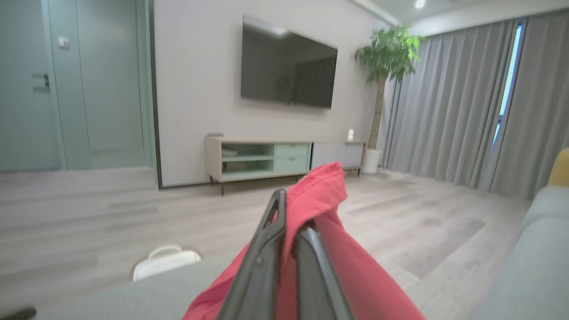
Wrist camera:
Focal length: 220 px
does the camera sit more than 1.7 m from the white basket located at <165, 262>
Answer yes or no.
no
Along the viewing direction, how far away is the potted plant located at <386, 48>?
2.61 m
What is the depth value of the spot at pixel <472, 156>?
2.74 m
Which has the larger depth value, the TV located at <289, 64> or the wood floor located at <88, 213>?
the TV
